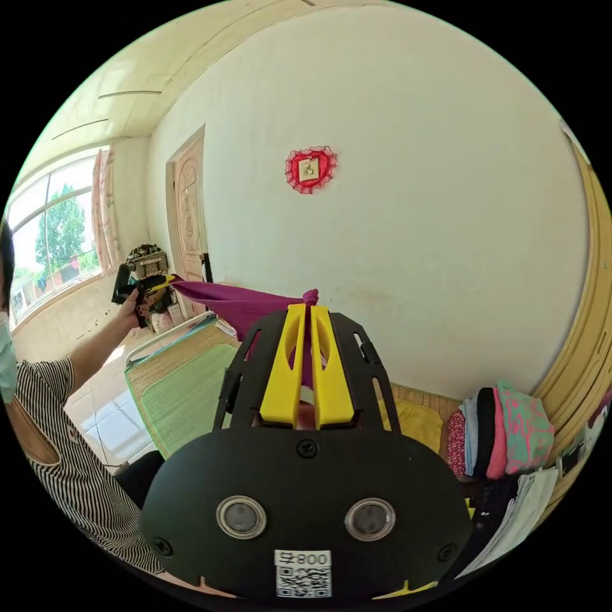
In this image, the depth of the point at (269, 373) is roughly 7.3 centimeters.
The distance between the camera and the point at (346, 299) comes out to 84.8 centimeters.
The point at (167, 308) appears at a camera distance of 199.1 centimeters.
